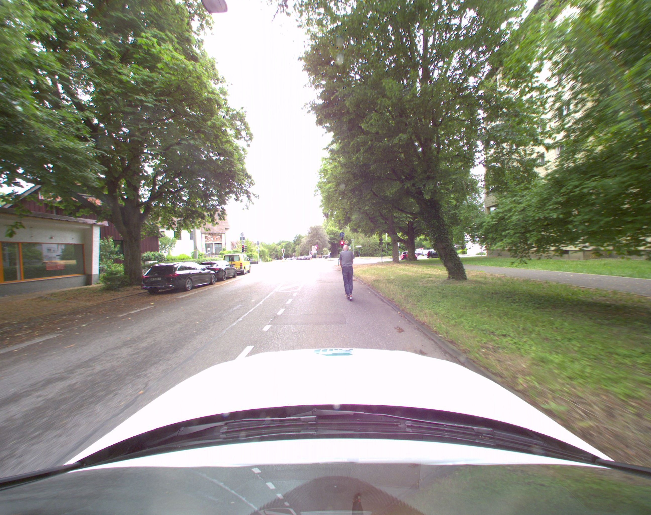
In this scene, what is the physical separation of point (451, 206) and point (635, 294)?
64.5 ft

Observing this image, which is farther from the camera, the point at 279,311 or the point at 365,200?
the point at 365,200

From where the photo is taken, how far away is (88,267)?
15.5 metres

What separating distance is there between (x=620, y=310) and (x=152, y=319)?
33.9 feet

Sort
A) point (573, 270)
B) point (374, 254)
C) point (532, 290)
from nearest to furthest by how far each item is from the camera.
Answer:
point (532, 290) < point (573, 270) < point (374, 254)

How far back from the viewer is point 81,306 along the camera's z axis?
28.4ft

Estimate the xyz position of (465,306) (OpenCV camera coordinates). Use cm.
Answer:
(325, 120, 582)

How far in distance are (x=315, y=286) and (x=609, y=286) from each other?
33.2ft

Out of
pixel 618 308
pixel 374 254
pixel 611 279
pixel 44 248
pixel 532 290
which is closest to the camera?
pixel 618 308

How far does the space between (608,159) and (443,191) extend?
4.38m

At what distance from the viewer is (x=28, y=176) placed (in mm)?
5181

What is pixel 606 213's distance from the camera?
3.78m

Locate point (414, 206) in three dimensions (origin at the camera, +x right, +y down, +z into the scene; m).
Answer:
(3.72, -2.19, 10.81)

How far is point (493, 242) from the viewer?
5.05m

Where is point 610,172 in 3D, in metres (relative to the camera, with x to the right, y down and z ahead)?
(4.08, -1.19, 3.55)

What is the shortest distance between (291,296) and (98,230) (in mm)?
15542

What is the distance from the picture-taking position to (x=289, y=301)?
27.0ft

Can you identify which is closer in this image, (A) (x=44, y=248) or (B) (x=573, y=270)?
(B) (x=573, y=270)

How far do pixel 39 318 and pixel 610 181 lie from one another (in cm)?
1306

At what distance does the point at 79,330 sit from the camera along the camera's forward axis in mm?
5417

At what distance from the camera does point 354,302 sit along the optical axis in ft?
25.7

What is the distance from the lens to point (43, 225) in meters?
13.1

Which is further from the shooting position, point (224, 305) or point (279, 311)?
point (224, 305)
